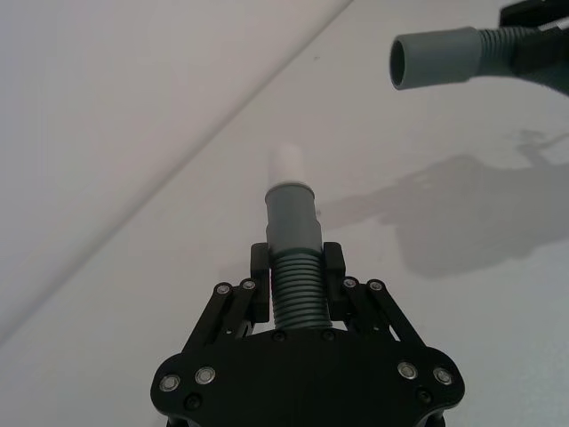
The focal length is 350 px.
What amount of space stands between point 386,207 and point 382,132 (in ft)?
0.309

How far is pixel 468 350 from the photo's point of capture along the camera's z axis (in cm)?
17.7

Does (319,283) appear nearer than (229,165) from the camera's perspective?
Yes

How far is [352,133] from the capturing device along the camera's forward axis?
0.312 meters

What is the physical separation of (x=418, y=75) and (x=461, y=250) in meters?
0.117

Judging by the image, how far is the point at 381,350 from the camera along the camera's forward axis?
9.9cm

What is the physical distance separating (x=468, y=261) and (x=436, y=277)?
0.026m

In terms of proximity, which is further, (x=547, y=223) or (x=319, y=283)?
(x=547, y=223)

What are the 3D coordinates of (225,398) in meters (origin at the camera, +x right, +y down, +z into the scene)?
(-0.014, 0.043, 0.081)

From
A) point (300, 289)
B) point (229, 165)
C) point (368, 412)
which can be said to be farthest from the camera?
point (229, 165)

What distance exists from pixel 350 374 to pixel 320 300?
44mm

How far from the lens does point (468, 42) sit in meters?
0.158

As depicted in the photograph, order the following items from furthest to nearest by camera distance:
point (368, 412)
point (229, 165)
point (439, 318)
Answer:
1. point (229, 165)
2. point (439, 318)
3. point (368, 412)

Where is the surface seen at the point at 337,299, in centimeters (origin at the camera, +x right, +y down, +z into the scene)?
(2.0, 3.1, 13.0)

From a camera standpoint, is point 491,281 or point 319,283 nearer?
point 319,283

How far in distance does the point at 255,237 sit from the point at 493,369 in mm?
152

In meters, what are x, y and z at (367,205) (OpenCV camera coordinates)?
(0.060, -0.007, 0.251)

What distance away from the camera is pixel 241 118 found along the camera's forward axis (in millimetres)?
339

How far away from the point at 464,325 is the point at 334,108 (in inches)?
9.07

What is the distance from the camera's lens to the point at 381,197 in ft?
0.841

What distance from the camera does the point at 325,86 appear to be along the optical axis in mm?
372

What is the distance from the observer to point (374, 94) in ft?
1.179

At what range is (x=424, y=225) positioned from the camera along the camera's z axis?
0.237 meters
